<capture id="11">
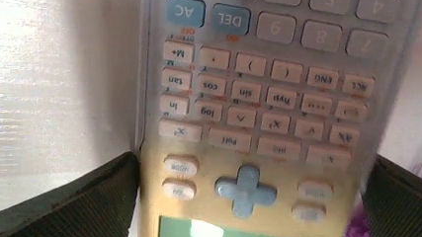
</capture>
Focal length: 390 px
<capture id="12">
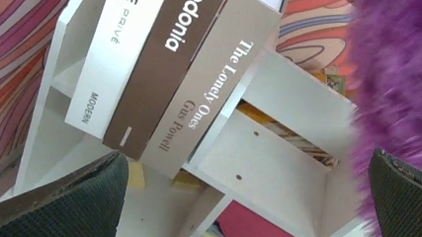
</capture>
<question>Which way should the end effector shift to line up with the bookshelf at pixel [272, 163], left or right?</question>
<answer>right</answer>
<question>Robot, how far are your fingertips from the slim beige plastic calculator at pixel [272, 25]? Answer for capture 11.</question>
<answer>2.5 inches</answer>
